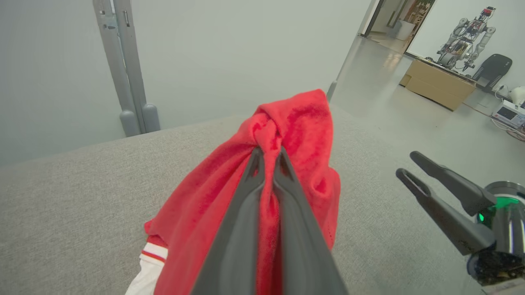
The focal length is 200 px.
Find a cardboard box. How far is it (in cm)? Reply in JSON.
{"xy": [429, 80], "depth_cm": 209.2}
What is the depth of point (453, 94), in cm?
199.8
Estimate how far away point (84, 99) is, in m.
0.502
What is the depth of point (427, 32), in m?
3.182
